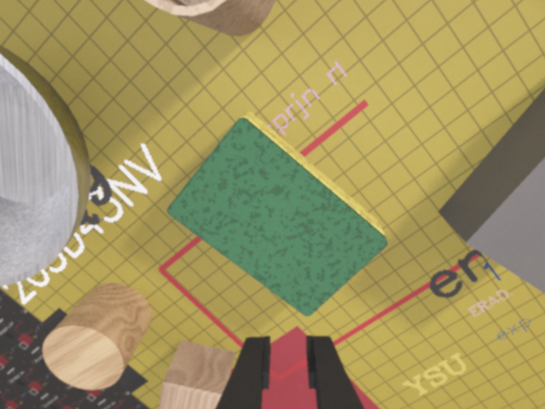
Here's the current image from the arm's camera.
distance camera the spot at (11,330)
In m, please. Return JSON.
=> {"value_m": 1.31}
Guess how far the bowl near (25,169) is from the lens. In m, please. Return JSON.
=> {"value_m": 0.18}
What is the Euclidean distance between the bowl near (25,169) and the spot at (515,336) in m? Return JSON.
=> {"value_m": 0.27}
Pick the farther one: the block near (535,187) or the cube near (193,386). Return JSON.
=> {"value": "cube"}
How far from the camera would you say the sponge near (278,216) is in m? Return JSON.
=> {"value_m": 0.16}
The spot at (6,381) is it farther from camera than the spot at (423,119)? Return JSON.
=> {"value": true}
